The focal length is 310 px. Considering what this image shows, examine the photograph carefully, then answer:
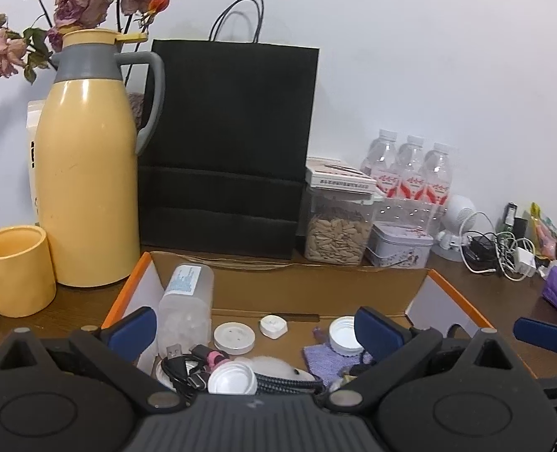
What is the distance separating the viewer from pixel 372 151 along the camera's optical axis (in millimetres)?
559

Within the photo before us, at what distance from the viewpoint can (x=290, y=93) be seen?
41.5 cm

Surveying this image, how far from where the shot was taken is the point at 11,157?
0.491 m

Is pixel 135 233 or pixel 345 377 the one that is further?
pixel 135 233

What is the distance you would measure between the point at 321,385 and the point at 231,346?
0.340 ft

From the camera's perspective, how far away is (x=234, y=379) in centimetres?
17.1

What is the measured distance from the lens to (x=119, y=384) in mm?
60

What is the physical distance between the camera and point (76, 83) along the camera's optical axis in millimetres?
266

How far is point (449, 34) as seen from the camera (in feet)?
1.611

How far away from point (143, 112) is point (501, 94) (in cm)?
74.9

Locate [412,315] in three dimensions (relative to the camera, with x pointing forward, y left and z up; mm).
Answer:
(354, -169, -111)

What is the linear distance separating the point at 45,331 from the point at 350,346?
306 mm

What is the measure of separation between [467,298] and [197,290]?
1.404ft

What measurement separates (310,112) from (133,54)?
0.823 feet

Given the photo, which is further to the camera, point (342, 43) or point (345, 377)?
point (342, 43)

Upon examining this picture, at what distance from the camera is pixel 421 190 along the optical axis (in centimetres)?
55.1

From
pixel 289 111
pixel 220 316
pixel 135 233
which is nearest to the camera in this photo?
pixel 220 316

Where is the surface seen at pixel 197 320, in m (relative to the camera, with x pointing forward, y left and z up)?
(0.237, 0.065, -0.077)

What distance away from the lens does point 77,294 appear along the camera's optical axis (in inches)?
12.20

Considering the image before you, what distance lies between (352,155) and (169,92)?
0.345m

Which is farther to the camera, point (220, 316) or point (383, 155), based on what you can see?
point (383, 155)

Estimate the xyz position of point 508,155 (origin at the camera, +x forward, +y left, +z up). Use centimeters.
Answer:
(59.2, -56.6, 17.2)

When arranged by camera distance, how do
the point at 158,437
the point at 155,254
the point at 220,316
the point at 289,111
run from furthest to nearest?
the point at 289,111 > the point at 220,316 > the point at 155,254 > the point at 158,437
